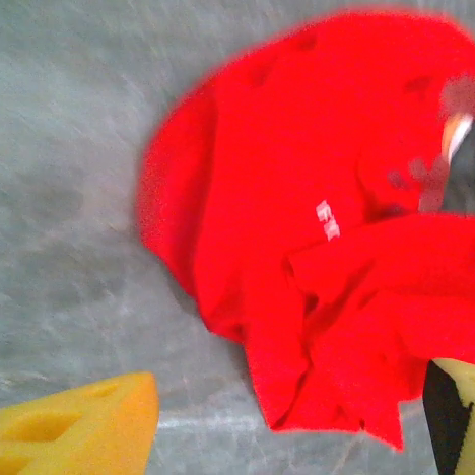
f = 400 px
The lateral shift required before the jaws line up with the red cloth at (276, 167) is 0.8 cm left.
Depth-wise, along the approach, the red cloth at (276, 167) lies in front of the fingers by 14.2 cm.
